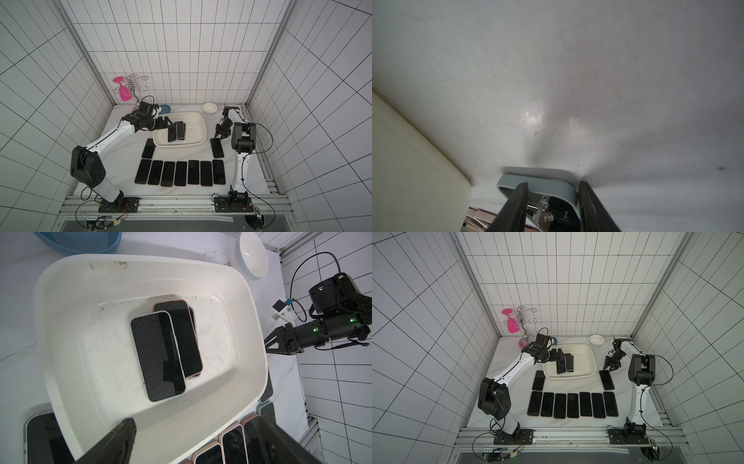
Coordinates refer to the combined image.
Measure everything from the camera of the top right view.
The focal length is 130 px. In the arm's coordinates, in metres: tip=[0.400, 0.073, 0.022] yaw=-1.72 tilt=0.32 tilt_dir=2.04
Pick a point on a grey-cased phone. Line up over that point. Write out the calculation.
Grey-cased phone: at (539, 181)
Spot straight below the gripper: (554, 190)
Offset right in the image ≈ -0.013 m
Offset up in the image ≈ -0.003 m
Image right, in the arm's axes = (cos(yaw), sin(yaw)) = (cos(-1.72), sin(-1.72)) = (-0.149, -0.989)
Image up, in the arm's axes = (-sin(yaw), cos(yaw)) = (0.989, -0.149)
Move = offset right * image right + offset up * image up = -0.013 * (-0.149, -0.989) + (-0.003) * (0.989, -0.149) = (-0.001, 0.013) m
New position = tip + move = (0.400, 0.073) + (-0.001, 0.013) = (0.399, 0.086) m
Distance to move = sqrt((-0.001)^2 + 0.013^2) = 0.013 m
Lined up before moving (within 0.02 m)? 0.013 < 0.02, so yes
